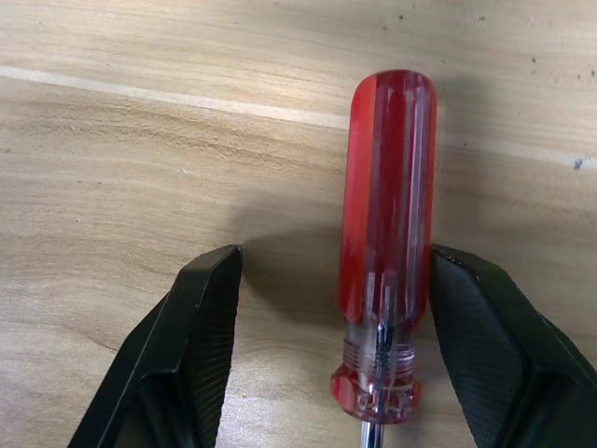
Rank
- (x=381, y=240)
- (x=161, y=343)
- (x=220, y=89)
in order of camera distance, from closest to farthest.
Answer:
1. (x=161, y=343)
2. (x=381, y=240)
3. (x=220, y=89)

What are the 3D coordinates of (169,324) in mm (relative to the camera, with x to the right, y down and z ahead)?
(-24, 18, 67)

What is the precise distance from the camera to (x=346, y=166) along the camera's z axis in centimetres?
10.4

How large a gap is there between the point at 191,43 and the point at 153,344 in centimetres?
8.9

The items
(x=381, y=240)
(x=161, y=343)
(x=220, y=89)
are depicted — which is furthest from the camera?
(x=220, y=89)

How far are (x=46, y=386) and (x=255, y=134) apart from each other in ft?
0.31

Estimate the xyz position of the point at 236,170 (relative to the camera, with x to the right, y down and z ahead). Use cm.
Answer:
(-1.8, -1.6, 10.6)

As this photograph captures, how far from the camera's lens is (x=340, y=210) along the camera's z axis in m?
0.10

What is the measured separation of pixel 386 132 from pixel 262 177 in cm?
3.7

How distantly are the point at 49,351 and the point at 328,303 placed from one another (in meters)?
0.08

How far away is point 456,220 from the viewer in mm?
101

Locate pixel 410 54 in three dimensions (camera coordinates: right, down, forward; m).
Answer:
(0.033, -0.051, 0.108)

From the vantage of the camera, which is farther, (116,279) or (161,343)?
(116,279)

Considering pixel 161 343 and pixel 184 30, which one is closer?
pixel 161 343

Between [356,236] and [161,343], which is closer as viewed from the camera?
[161,343]

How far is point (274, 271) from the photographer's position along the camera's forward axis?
103 mm

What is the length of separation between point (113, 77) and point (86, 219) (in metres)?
0.04

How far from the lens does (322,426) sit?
0.332 feet

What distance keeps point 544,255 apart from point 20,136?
0.511 feet

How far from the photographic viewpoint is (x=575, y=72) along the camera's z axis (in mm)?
107

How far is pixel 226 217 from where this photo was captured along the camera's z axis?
105 mm

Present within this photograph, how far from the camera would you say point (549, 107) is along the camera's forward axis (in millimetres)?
104

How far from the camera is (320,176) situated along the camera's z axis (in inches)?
4.10
